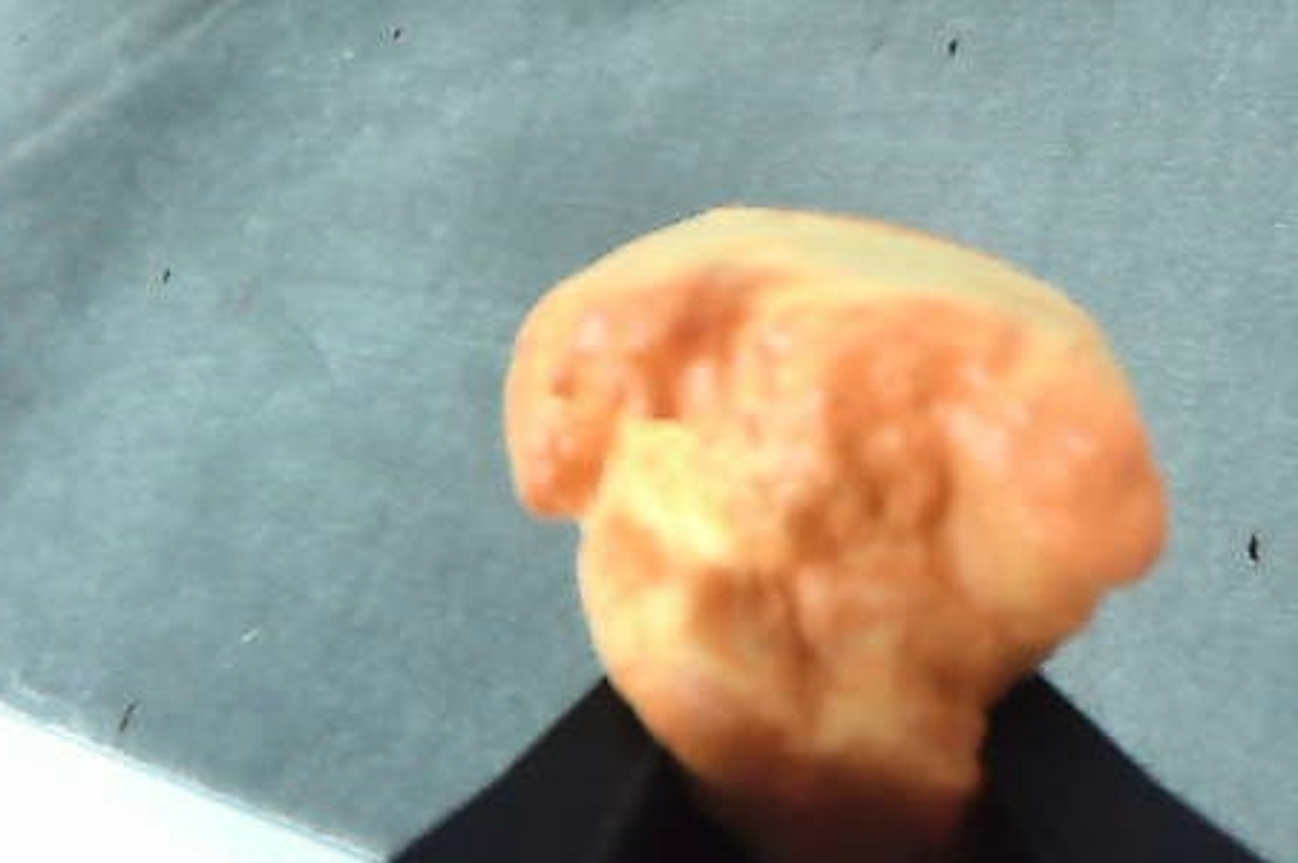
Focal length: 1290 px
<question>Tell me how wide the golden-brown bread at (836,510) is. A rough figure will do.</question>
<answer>4 centimeters</answer>
